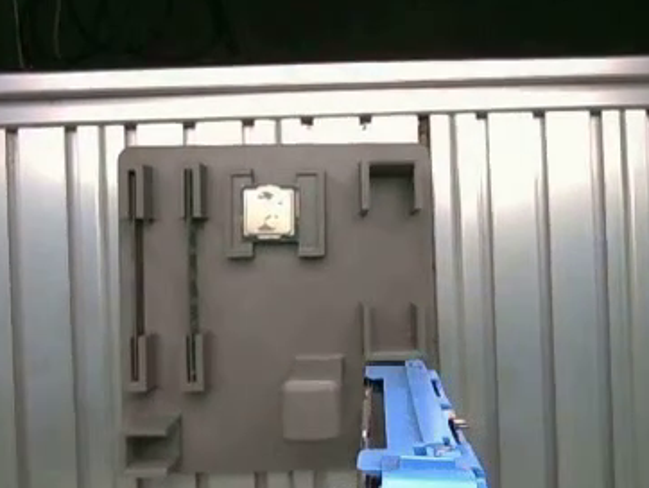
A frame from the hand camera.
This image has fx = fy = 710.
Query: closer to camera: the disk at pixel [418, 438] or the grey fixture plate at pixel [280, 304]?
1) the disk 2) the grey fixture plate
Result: 1)
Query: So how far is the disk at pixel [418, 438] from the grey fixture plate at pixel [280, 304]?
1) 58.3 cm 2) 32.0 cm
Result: 2)
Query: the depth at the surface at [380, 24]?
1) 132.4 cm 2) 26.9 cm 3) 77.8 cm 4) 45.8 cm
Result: 1)
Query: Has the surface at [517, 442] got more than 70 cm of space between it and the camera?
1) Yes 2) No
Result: 2)
